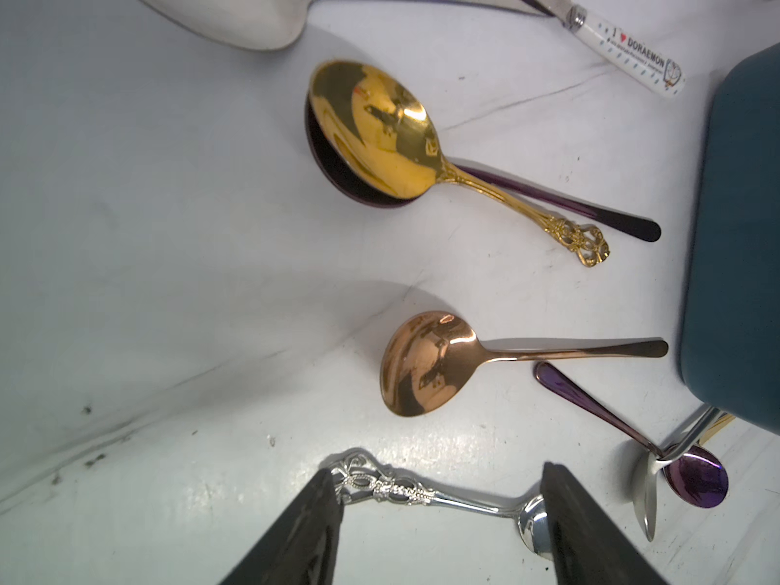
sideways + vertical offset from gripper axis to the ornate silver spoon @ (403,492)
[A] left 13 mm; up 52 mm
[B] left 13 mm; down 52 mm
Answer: B
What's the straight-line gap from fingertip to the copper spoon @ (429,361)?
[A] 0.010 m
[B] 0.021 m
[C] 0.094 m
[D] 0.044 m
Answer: D
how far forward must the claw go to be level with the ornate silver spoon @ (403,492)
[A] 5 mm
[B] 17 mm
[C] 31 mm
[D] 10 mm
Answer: C
